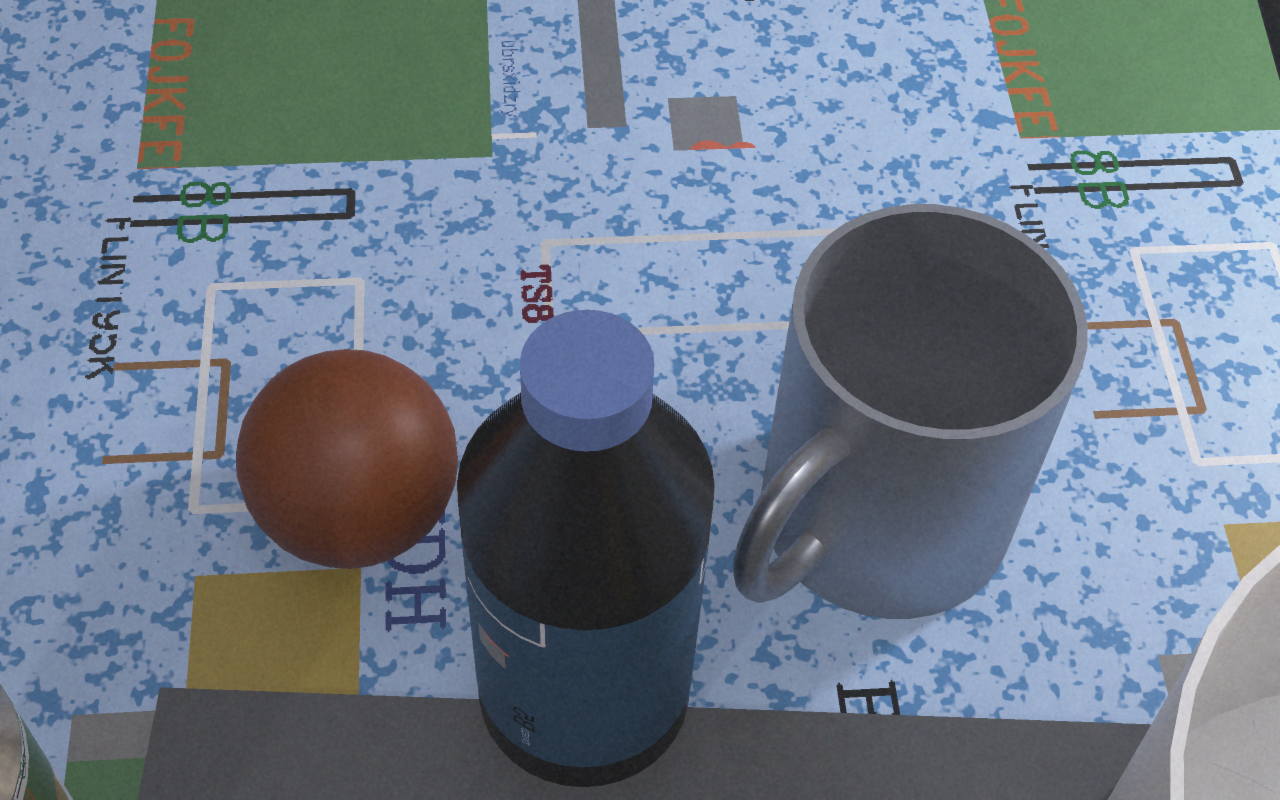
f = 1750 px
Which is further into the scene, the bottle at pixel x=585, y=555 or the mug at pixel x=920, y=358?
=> mug
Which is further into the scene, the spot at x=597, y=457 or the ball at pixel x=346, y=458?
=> ball at pixel x=346, y=458
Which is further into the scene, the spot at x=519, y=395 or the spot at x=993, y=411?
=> spot at x=993, y=411
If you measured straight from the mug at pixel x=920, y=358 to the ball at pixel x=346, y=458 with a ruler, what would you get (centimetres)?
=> 18.8
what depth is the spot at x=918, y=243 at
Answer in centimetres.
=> 51.6
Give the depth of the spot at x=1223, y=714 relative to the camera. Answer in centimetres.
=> 52.3
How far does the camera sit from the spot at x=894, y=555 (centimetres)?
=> 51.2
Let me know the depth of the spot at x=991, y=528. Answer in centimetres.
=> 51.0
